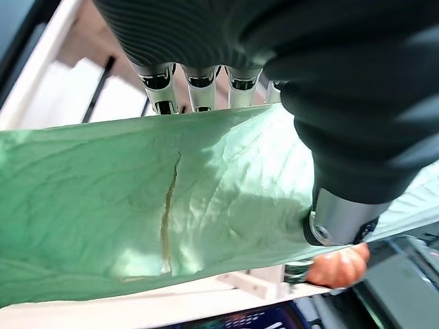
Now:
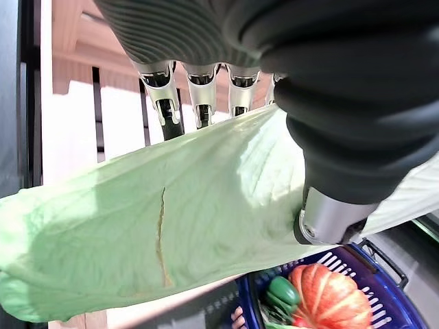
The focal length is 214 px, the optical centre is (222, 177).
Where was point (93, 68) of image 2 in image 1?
[110, 57]
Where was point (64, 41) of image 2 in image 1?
[92, 21]
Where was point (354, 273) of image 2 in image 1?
out of view
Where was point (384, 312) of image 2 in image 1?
out of view
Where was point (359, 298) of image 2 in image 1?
out of view
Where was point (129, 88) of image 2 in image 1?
[139, 87]
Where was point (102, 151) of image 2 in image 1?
hidden
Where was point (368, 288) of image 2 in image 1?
out of view
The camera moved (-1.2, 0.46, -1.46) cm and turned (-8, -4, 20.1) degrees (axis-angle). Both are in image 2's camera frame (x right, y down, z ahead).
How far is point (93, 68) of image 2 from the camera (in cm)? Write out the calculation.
In image 1: (110, 57)
Lens distortion: small
Without the rotation = (110, 57) rotated by (8, 4, -20.1) degrees = (80, 68)
Shift in x = 80 - 93 = -13 px
Pixels from centre = 80 - 222 = -142 px
Depth = (focal length * move right - pixels from centre * move ahead) / shift = (214 * (-1.2) - (-142) * (-1.46)) / (-13) = (-256.8 - 207.32) / (-13) = -464.12 / (-13) = 35.7 cm
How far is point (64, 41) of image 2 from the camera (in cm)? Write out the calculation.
In image 1: (92, 21)
Lens distortion: small
Without the rotation = (92, 21) rotated by (8, 4, -20.1) degrees = (47, 38)
Shift in x = 47 - 64 = -17 px
Pixels from centre = 47 - 222 = -175 px
Depth = (focal length * move right - pixels from centre * move ahead) / shift = (214 * (-1.2) - (-175) * (-1.46)) / (-17) = (-256.8 - 255.5) / (-17) = -512.3 / (-17) = 30.1 cm
